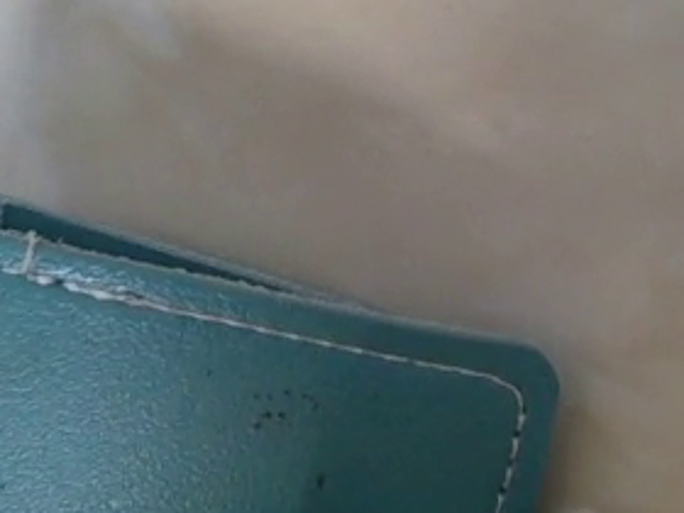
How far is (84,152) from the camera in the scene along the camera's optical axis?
0.402 feet

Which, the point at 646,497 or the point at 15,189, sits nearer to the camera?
the point at 646,497

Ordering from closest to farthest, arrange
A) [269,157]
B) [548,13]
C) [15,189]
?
[548,13] → [269,157] → [15,189]

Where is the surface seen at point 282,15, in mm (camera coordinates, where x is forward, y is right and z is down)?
(102, -6, -26)

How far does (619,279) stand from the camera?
0.088 metres

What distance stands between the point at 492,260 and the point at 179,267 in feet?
0.119

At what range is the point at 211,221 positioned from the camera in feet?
0.373

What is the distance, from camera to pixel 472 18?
90 mm

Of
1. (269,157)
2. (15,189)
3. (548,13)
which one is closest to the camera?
(548,13)

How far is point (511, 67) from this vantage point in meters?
0.089

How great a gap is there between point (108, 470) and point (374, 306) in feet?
0.102

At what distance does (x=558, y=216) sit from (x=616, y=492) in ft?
0.091

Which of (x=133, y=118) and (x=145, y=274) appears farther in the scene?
(x=133, y=118)

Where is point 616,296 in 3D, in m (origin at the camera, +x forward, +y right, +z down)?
(0.089, 0.026, 0.004)

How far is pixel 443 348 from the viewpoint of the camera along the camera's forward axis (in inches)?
3.41

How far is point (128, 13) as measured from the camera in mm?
114

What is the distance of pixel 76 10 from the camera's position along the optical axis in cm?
11.8

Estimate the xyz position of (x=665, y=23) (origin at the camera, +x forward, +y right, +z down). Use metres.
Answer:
(0.081, 0.028, -0.020)

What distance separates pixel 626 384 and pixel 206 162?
0.053m

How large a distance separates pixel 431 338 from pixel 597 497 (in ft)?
0.082

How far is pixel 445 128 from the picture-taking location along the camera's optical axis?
9.4 cm
